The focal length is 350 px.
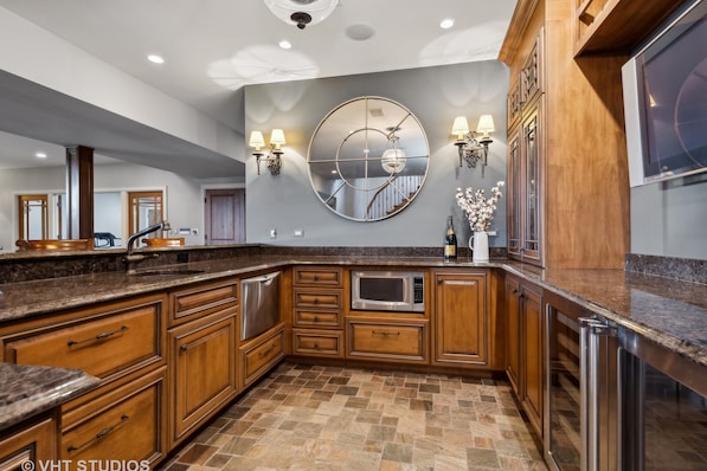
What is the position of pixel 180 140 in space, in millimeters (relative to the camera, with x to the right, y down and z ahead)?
(-2208, -1217, 4501)

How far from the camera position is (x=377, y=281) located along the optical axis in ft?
9.39

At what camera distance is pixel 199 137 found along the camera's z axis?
4.75 metres

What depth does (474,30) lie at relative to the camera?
2.78 meters

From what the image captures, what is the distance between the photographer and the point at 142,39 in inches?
117

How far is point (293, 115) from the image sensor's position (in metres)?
3.71

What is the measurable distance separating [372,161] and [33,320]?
2.84m

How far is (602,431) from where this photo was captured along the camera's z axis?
1.02 meters

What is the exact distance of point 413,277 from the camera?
2776 mm

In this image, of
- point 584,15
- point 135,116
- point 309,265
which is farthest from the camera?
point 135,116

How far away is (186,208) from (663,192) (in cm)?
751

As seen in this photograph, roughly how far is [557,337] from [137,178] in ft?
26.9

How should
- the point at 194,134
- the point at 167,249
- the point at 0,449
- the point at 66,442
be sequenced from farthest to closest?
the point at 194,134 > the point at 167,249 > the point at 66,442 > the point at 0,449

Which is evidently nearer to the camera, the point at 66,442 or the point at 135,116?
the point at 66,442

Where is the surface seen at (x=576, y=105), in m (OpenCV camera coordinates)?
(1.32, -0.76, 2.03)

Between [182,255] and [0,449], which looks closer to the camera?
[0,449]

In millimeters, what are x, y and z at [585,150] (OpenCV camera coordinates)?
(1367, -497, 2023)

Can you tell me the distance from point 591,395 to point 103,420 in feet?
5.68

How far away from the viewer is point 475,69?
3.25 meters

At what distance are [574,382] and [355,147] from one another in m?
2.81

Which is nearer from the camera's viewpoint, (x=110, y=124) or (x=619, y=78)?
(x=619, y=78)

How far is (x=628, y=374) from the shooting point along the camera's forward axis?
0.93 meters

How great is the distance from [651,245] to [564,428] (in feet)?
3.54
